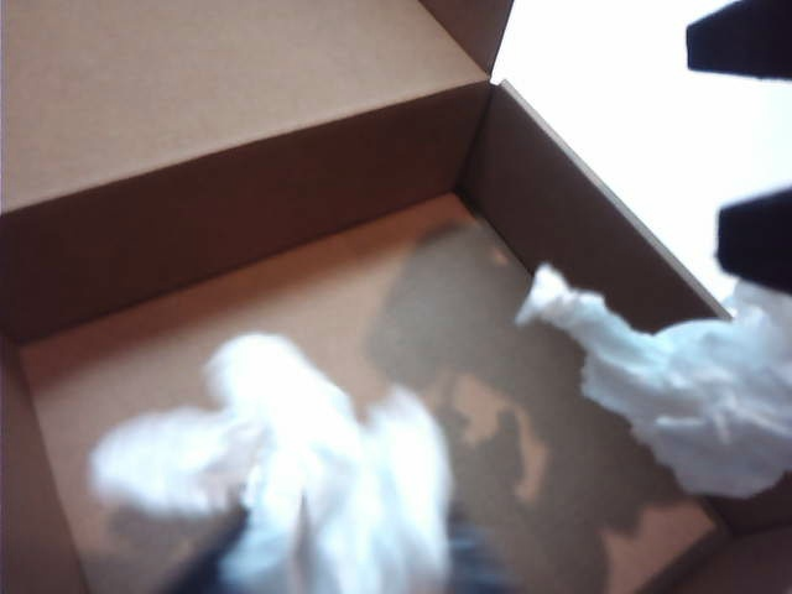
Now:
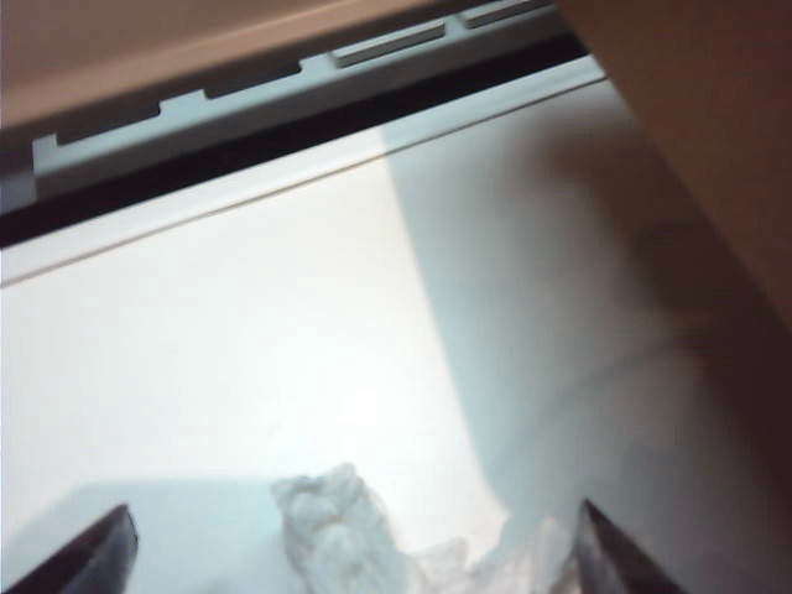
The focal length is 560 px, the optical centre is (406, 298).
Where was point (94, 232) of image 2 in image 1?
out of view
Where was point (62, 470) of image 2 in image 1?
out of view
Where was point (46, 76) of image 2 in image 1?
out of view
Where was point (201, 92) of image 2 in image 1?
out of view
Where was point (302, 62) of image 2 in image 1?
out of view
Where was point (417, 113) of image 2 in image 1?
out of view
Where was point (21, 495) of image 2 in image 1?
out of view
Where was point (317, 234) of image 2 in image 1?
out of view
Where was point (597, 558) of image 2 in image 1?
on the gripper
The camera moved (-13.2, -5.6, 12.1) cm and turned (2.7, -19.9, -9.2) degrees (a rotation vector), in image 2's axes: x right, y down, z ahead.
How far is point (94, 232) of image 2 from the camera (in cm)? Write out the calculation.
Same point in image 1: out of view, so can't triangulate
Depth by eye ≈ 18.1 cm
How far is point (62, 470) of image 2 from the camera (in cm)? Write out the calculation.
Same point in image 1: out of view, so can't triangulate
Depth by eye ≈ 13.9 cm
